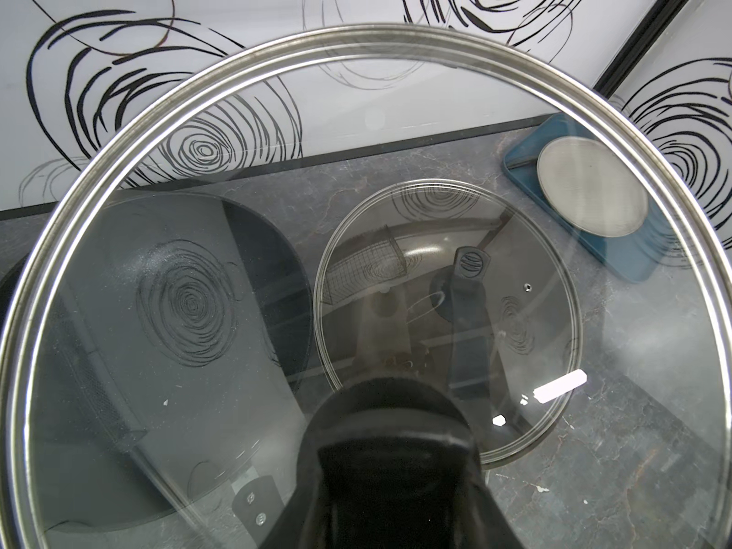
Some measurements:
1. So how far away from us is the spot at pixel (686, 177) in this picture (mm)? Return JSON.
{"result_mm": 506}
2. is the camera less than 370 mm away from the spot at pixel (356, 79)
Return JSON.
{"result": false}
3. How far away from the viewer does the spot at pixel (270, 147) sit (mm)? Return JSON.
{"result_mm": 526}
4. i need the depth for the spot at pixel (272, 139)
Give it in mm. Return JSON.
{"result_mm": 518}
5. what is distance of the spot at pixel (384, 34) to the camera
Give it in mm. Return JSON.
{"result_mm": 131}
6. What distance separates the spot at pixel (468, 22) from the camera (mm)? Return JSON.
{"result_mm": 436}
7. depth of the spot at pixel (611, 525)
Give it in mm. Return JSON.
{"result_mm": 341}
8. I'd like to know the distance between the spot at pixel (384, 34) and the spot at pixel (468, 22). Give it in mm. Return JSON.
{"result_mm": 416}
